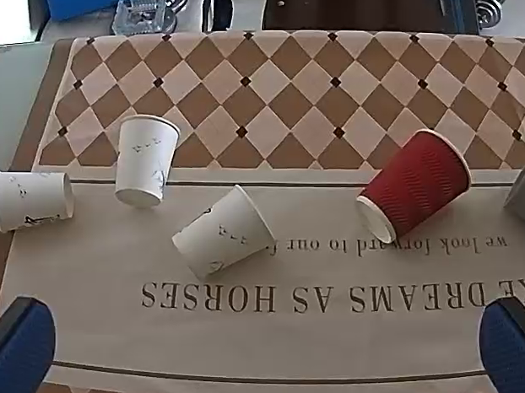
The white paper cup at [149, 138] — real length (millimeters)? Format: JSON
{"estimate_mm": 105}
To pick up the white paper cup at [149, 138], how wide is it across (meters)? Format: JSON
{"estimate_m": 0.061}
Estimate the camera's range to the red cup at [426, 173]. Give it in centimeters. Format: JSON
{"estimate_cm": 52.7}
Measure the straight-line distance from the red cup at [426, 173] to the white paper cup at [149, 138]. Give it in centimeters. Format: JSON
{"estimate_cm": 30.9}
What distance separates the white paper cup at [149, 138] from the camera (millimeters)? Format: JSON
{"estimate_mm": 585}
